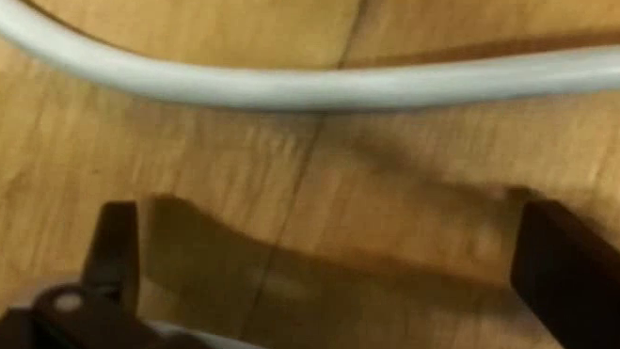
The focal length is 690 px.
[request] Estimate the camera's range to pixel 544,4. Use mm. Digits only.
[reply] 153
[request] Please identify which of pixel 126,263 and pixel 558,97 is nearest the camera.
[reply] pixel 126,263
[request] how far away is pixel 460,98 from the camera in this shot
Use mm. Digits only.
[reply] 148
[request] How far does pixel 549,65 sit from pixel 126,263 (mm)? Digits only.
[reply] 94
[request] What's the camera's distance to pixel 549,65 (mm)? Digits only.
[reply] 149
[request] Say which is nearer to the lens: pixel 143,161 or pixel 98,243.
[reply] pixel 98,243
[request] Based on this photo, what's the distance between pixel 544,4 and pixel 558,97 (mm)? Digits only.
[reply] 20
